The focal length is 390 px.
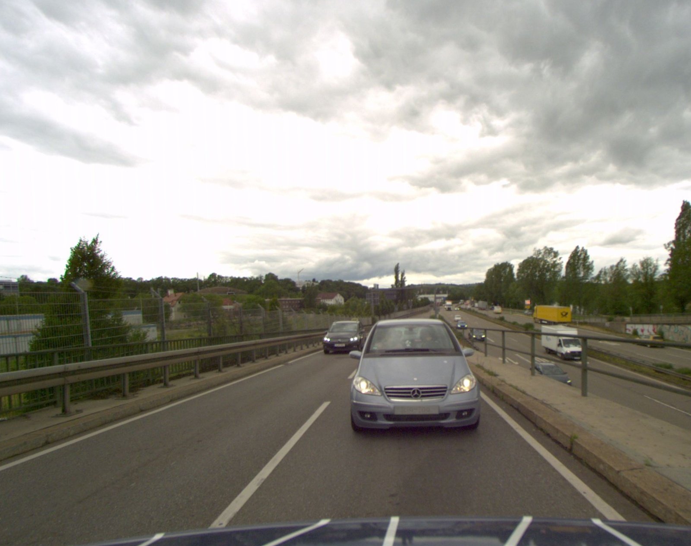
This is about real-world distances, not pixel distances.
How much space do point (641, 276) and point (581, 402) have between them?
285 ft

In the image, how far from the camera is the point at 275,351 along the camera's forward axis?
61.3 feet

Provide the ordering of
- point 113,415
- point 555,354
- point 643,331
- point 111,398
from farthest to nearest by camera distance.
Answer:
point 643,331
point 555,354
point 111,398
point 113,415

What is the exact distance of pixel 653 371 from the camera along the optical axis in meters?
27.1

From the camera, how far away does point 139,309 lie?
10.1 metres

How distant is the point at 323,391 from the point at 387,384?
15.3 feet

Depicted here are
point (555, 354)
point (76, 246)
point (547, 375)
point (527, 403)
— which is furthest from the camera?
point (555, 354)

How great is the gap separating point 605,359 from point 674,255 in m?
35.5

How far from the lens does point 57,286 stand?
1160cm

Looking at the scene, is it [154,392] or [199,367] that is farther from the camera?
[199,367]

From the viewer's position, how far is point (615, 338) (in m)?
49.9

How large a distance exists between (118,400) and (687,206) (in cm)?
8377

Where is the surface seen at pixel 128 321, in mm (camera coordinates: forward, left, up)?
(9651, 4896, -1187)

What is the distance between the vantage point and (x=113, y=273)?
12249 mm

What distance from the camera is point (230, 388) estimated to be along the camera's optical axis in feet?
34.2

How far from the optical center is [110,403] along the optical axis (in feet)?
27.1

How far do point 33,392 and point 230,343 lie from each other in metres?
8.00

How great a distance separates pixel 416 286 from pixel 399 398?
65.0 metres

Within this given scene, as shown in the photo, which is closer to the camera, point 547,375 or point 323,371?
point 323,371

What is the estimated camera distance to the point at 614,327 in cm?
6000

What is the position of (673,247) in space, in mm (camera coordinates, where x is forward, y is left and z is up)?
(54257, -49621, 4030)

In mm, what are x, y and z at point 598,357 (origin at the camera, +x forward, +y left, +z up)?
(35008, -24954, -8225)

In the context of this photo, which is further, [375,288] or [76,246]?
[375,288]
